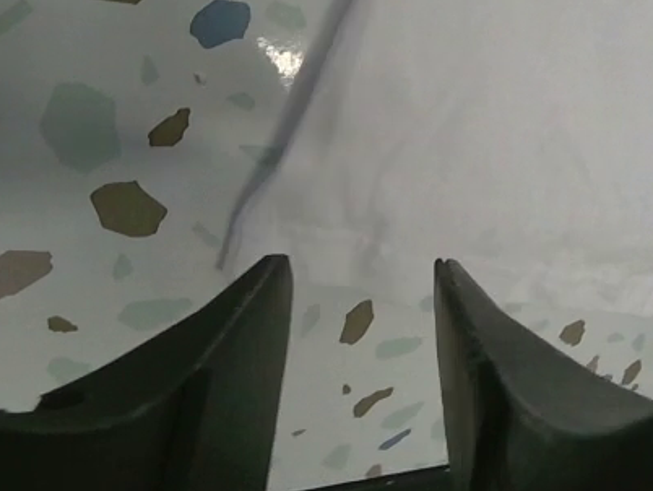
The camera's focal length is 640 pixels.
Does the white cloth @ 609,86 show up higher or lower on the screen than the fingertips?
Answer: higher
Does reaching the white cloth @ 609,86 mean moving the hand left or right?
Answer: right
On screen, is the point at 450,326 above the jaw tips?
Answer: no
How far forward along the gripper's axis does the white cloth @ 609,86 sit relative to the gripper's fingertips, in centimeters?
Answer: 10.0
